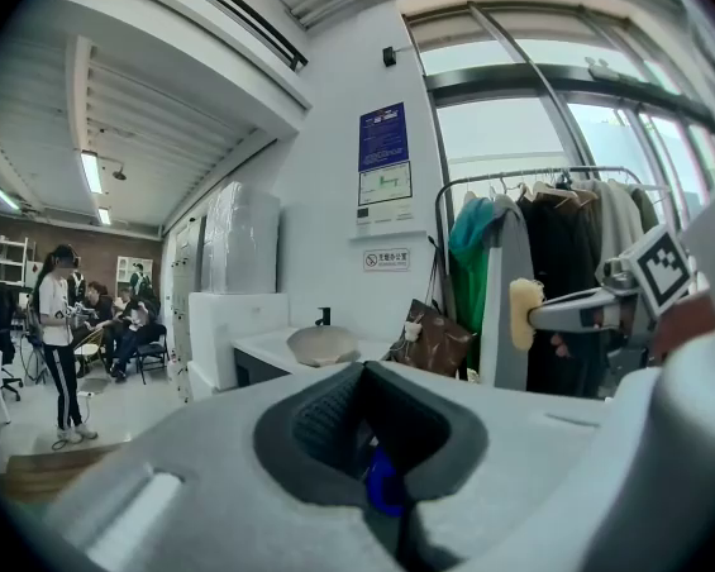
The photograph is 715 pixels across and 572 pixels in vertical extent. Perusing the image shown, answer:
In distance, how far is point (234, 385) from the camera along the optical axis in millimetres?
904

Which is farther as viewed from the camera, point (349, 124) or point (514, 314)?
point (349, 124)

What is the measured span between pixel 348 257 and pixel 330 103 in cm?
131.9

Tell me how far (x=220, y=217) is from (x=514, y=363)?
1.565m

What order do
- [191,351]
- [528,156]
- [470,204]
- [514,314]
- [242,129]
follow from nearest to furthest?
[514,314] < [470,204] < [528,156] < [191,351] < [242,129]

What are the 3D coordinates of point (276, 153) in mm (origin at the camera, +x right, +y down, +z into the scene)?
(-754, -1199, 1446)

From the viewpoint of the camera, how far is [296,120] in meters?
1.261

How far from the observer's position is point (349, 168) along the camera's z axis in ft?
3.406

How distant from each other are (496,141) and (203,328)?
2218mm

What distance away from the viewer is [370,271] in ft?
3.285

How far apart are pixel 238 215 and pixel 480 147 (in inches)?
64.66

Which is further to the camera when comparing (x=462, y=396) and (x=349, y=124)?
(x=349, y=124)

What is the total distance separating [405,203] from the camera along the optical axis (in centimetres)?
86.4

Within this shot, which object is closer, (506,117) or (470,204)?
(470,204)

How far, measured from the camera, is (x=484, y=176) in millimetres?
659

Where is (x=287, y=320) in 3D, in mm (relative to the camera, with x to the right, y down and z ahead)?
(-470, 239, 1254)

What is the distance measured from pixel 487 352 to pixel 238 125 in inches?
101.50

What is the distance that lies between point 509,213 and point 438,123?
1.064m

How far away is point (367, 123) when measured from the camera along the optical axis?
3.169ft

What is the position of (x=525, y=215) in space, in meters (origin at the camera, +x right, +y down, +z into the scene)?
(0.598, -0.240, 0.514)

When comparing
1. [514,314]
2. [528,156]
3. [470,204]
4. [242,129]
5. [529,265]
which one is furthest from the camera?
[242,129]

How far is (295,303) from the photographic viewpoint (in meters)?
1.245

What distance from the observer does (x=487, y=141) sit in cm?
93.9
